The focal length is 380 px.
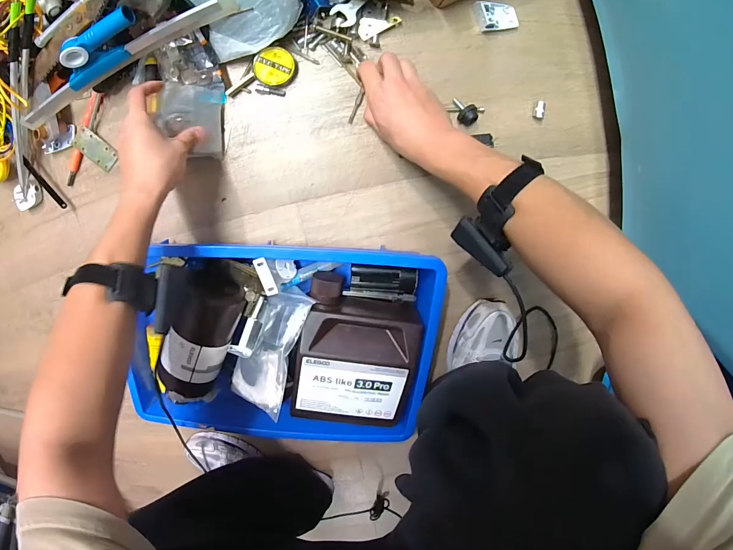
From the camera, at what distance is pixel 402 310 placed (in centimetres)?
50.3

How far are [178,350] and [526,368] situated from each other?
56.0 cm

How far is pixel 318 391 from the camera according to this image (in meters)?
0.48

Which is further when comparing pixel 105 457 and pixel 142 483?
pixel 142 483

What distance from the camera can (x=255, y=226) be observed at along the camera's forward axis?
49.5 centimetres

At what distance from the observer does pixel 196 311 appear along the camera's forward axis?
441 millimetres

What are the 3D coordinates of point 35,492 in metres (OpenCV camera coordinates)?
(-0.229, 0.158, 0.161)

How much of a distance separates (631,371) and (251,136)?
47.4 centimetres

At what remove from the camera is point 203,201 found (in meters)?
0.47

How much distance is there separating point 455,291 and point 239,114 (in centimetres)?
38.6

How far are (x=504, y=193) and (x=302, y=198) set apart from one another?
0.868 feet

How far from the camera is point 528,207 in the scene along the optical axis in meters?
0.31

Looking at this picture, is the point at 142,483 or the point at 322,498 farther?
the point at 142,483

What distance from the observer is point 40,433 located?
18.5 cm

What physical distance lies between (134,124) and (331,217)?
27.1cm

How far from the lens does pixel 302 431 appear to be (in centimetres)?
52.5

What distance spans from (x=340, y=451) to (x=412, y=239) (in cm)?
41.0

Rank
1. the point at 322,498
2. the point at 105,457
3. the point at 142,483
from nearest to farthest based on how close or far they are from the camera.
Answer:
the point at 105,457
the point at 322,498
the point at 142,483

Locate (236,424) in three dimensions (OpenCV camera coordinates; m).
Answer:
(-0.192, 0.230, 0.526)

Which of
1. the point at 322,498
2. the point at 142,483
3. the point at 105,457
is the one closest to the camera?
the point at 105,457

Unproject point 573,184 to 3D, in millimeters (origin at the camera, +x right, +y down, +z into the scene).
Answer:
(324, -139, 515)

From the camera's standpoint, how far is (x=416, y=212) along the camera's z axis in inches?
19.76
